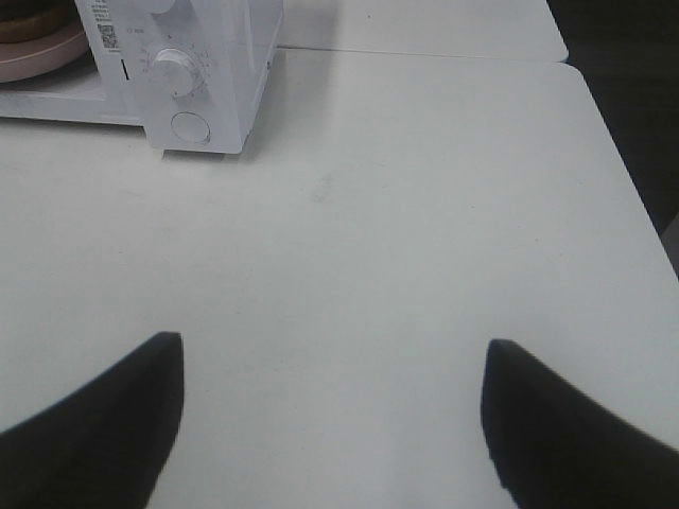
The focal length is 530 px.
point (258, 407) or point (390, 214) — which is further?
point (390, 214)

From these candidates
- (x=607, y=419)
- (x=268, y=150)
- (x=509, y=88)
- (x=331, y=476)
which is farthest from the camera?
(x=509, y=88)

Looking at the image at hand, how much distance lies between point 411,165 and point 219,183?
19.3 cm

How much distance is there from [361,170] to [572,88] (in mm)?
301

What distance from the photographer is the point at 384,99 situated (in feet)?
2.04

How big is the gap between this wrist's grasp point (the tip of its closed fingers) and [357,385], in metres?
0.27

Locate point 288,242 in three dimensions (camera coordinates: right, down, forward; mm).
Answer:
(-46, 7, 467)

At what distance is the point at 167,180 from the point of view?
51.8cm

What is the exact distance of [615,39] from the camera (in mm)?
2269

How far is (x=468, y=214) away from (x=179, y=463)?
0.32m

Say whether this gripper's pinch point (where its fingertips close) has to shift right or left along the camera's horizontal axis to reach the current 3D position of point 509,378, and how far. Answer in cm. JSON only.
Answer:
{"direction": "right", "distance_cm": 3.4}

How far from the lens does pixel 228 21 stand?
0.45m

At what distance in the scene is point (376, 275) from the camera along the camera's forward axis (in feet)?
1.46

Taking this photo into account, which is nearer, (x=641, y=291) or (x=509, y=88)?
(x=641, y=291)

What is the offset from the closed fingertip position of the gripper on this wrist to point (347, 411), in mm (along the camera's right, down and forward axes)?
(5, 90, 243)

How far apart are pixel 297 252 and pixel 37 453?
1.281 ft

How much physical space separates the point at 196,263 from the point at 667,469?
411mm

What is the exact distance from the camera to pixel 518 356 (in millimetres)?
109

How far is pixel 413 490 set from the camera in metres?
0.33

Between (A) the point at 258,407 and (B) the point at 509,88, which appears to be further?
(B) the point at 509,88

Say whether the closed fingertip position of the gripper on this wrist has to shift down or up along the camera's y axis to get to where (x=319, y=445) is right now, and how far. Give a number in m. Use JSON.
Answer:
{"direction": "down", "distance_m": 0.107}

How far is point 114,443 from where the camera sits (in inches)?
3.23

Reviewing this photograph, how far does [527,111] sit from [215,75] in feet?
1.16

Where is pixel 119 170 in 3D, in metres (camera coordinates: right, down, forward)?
(-0.218, -0.064, 0.526)

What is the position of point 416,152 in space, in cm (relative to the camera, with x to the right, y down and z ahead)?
(8.0, -8.7, 55.6)

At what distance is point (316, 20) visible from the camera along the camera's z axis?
741 millimetres

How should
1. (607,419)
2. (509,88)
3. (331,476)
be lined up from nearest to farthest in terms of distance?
1. (607,419)
2. (331,476)
3. (509,88)
